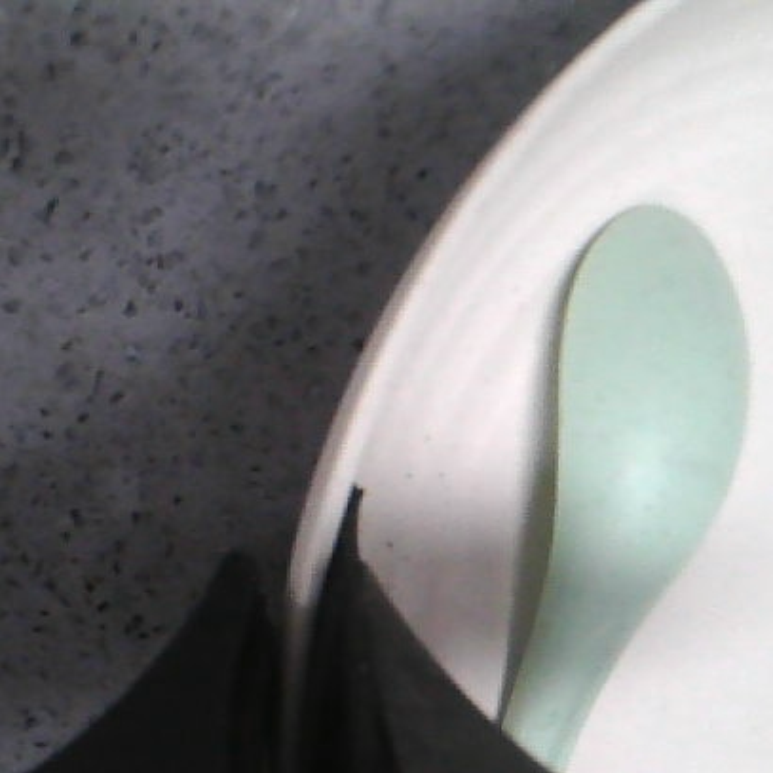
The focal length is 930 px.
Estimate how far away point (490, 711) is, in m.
0.17
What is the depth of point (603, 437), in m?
0.17
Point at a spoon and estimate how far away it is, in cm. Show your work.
Location: (654, 359)
Edges: (609, 672), (676, 216)
Size in pixels = √((676 − 609)² + (672 − 216)²) = 461 px
Physical size ≈ 8.5 cm
Distance from the camera = focal length × physical size ÷ size in pixels = 930 × 8.5 ÷ 461 = 17.1 cm
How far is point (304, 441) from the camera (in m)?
0.16
